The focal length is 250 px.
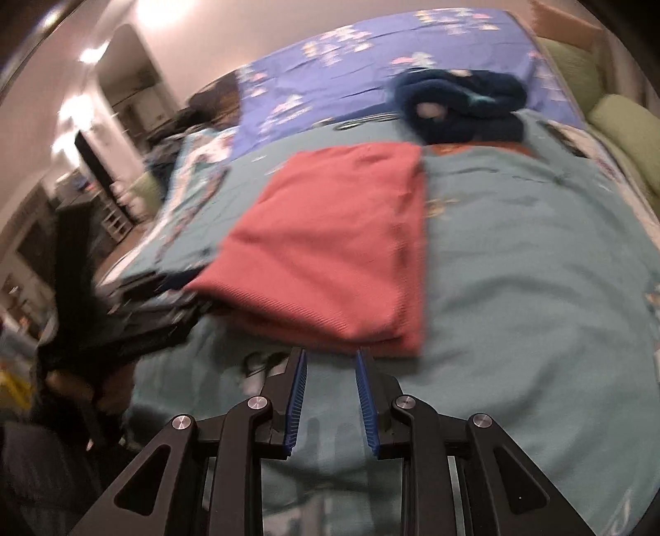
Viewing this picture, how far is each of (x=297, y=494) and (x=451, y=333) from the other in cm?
12.3

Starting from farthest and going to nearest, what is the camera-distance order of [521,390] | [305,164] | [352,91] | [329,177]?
1. [352,91]
2. [305,164]
3. [329,177]
4. [521,390]

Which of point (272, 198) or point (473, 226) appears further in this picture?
point (272, 198)

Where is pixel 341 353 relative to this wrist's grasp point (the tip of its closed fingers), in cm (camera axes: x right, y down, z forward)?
(0.4, 0.0, 1.7)

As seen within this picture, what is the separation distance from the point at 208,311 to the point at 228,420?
10.6 centimetres

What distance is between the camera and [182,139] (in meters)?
1.010

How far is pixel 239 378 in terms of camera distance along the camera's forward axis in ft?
0.529

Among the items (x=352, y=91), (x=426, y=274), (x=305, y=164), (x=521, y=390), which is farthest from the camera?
(x=352, y=91)

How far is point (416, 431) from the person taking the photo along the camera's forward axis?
6.0 centimetres

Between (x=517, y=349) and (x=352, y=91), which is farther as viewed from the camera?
(x=352, y=91)

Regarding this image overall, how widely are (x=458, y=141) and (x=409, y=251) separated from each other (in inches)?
9.27

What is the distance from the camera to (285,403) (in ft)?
0.263

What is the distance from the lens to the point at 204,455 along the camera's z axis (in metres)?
0.062

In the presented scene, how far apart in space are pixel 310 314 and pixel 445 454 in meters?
0.108

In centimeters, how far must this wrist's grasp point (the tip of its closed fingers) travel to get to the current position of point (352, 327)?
2.0

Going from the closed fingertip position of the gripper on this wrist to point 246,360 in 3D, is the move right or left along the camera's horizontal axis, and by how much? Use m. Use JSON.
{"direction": "left", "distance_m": 0.062}

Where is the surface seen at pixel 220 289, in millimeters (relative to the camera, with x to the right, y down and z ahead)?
(-74, 0, 156)

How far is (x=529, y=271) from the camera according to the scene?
0.133 metres

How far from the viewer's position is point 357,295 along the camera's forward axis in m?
0.145

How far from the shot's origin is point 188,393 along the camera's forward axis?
167mm

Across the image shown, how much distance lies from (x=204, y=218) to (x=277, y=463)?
39.0 centimetres

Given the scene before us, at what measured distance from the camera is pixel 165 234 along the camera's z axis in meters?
0.787

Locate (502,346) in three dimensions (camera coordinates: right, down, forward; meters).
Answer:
(0.093, 0.031, 0.115)

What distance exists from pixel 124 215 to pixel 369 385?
14.187ft

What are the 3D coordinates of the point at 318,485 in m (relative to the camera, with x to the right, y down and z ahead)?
(-0.007, 0.100, 0.102)

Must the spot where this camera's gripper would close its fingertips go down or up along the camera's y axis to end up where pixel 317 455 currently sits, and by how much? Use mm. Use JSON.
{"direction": "down", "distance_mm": 50}

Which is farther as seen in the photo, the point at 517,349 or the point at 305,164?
the point at 305,164
